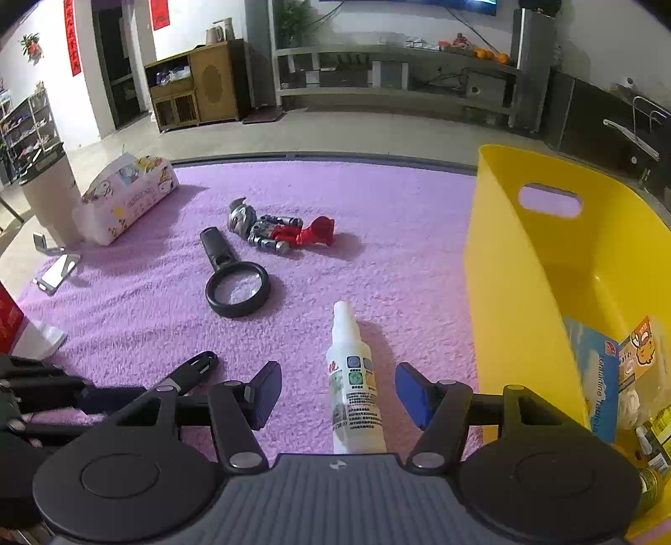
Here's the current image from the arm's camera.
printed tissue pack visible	Yes
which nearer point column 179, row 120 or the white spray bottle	white spray bottle
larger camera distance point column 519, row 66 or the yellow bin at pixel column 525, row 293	point column 519, row 66
